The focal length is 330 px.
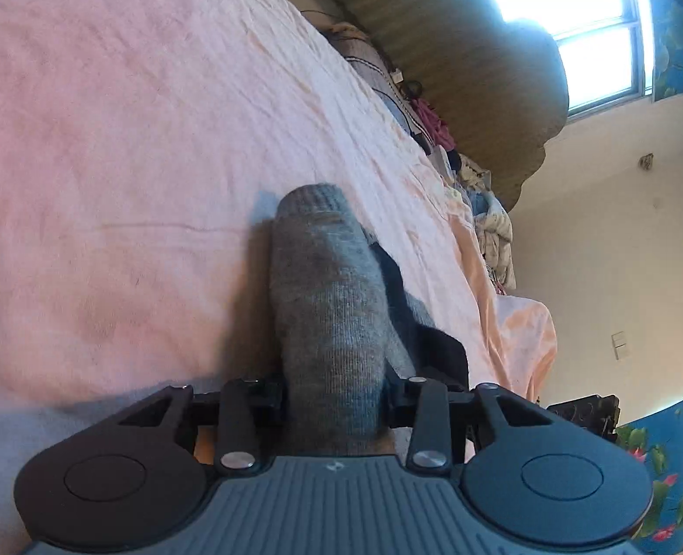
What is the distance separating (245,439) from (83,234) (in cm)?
8.6

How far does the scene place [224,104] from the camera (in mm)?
171

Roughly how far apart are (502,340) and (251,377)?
23.51 inches

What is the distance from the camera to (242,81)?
0.644 ft

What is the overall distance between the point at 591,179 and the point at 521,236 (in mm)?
717

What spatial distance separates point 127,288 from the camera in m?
0.10

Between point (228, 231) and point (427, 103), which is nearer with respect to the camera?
point (228, 231)

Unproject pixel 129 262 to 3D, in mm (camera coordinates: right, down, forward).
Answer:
(-75, -6, 99)

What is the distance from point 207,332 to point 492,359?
570 mm

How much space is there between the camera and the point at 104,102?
0.327ft

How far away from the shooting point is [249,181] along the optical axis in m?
0.17

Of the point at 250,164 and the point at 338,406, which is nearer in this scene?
the point at 338,406

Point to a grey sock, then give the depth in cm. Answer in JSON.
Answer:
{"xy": [334, 300], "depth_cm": 12.1}

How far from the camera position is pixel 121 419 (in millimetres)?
66

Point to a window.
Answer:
[601,47]

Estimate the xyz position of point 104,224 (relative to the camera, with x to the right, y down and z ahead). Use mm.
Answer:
(-84, -20, 93)

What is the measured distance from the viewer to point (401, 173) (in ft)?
1.43

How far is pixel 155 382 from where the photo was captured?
0.09 m
